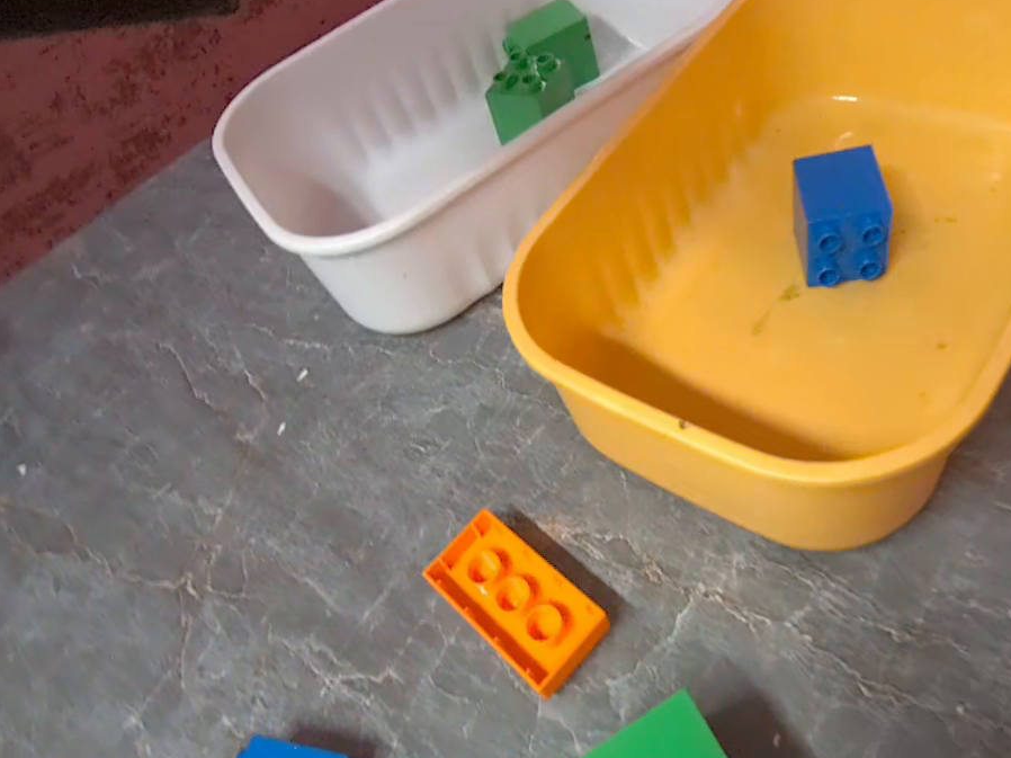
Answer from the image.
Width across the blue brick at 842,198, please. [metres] 0.036
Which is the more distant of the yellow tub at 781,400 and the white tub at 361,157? white tub
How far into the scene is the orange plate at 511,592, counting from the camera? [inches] 10.5
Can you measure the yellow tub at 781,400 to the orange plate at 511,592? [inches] 4.8
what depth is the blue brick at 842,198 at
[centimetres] 29.3
